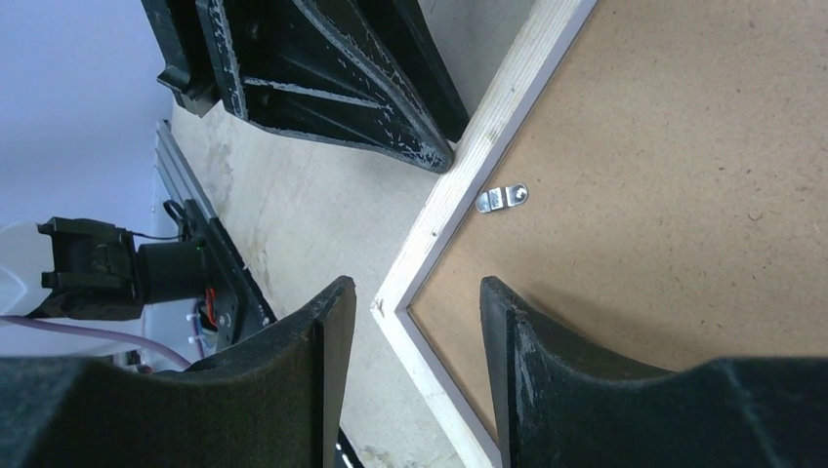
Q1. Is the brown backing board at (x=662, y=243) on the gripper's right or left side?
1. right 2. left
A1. 1

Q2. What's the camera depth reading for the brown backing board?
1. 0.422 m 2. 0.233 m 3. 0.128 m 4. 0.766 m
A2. 3

